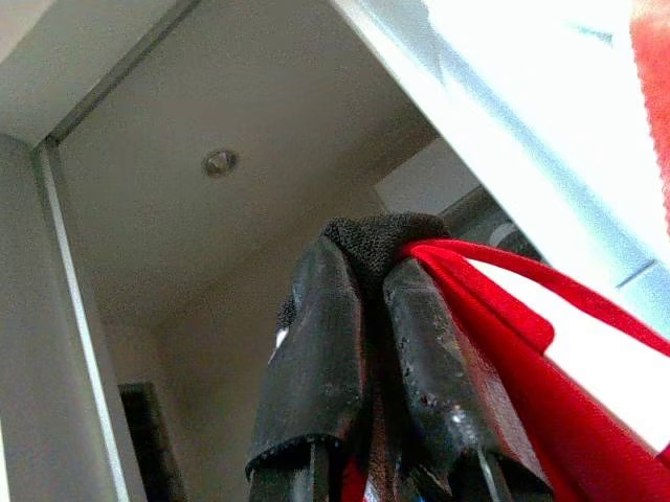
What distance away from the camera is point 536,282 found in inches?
3.67

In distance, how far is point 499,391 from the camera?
6.1cm

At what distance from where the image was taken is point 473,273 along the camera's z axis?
3.40 inches

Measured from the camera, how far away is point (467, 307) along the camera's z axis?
8.0 centimetres

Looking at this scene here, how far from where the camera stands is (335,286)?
2.84 inches

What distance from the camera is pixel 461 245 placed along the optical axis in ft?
0.312

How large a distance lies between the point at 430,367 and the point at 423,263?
0.034 metres

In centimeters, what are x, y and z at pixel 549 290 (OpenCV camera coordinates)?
(4.7, 1.0, 9.2)

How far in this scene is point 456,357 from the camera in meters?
0.060

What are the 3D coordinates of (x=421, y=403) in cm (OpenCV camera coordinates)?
(1.2, 2.1, 5.6)

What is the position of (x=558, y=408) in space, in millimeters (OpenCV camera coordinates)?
(38, 28, 72)

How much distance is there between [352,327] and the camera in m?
0.063

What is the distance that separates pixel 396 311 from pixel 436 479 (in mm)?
25

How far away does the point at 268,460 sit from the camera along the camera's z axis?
0.057m

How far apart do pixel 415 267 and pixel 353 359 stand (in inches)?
1.21
